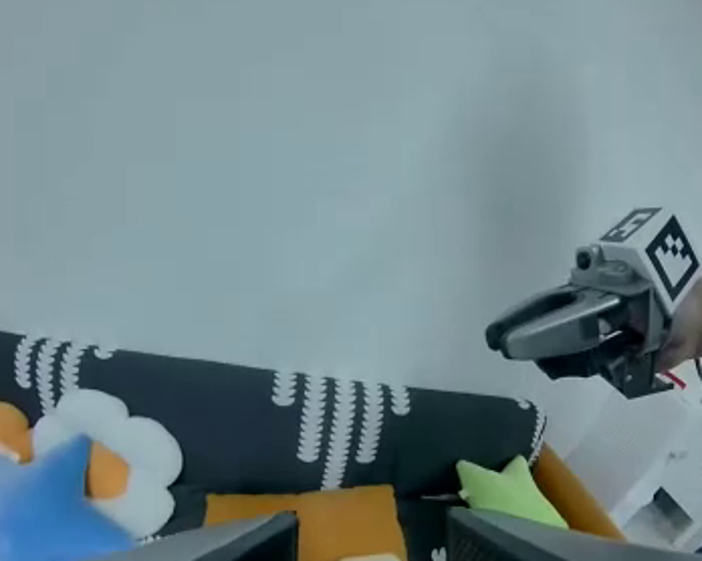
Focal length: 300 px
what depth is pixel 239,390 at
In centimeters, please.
Around 56.8 cm
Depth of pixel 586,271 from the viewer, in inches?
Around 9.6 in
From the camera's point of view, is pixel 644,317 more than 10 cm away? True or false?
True
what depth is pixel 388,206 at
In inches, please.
Around 23.8 in
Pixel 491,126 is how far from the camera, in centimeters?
Around 59.9 cm
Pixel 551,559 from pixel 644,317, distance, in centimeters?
Around 23.6 cm
